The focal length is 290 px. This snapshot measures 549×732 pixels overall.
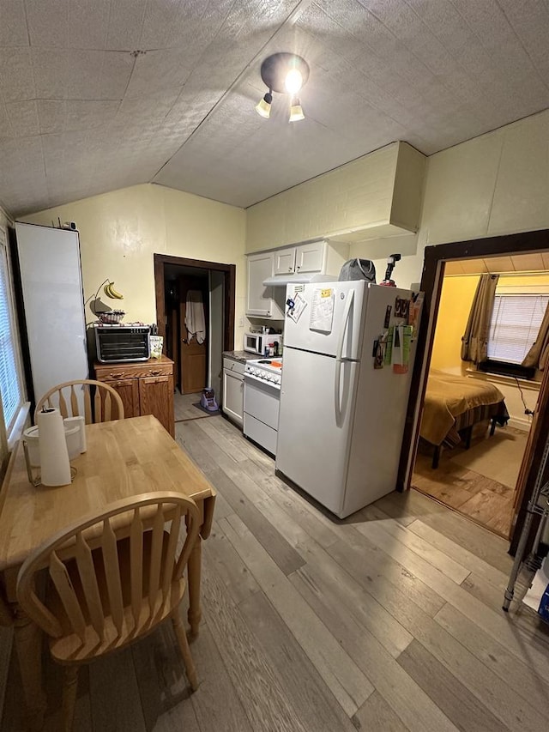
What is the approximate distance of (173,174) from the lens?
2.72 m

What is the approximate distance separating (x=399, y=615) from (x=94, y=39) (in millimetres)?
2635

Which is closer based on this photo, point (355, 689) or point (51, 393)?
point (355, 689)

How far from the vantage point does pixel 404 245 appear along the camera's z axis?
7.66ft

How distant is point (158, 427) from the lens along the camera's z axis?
1.71 metres

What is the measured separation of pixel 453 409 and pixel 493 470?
2.53ft

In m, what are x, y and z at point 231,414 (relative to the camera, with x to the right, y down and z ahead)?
(-0.54, 0.61, 3.59)

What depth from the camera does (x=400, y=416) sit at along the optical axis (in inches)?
90.9

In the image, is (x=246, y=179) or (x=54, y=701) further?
(x=246, y=179)

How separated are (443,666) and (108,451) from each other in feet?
5.90

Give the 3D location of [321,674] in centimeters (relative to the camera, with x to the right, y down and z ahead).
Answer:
(20, 129, 121)

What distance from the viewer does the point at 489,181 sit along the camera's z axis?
1.83 metres

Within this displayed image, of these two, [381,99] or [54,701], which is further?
[381,99]

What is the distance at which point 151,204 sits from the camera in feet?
9.93

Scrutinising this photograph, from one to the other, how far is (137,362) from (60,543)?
7.57 ft

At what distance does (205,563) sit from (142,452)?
0.83m

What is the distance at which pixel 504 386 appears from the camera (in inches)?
171

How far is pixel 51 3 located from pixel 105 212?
2.44 metres

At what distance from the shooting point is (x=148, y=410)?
9.48ft

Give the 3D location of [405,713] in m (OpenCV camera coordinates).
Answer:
(0.50, 1.33, 1.11)

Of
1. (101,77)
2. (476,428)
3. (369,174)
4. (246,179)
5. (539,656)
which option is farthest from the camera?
(476,428)

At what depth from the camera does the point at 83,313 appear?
246cm

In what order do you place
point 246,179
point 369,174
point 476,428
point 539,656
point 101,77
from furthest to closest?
point 476,428
point 246,179
point 369,174
point 539,656
point 101,77
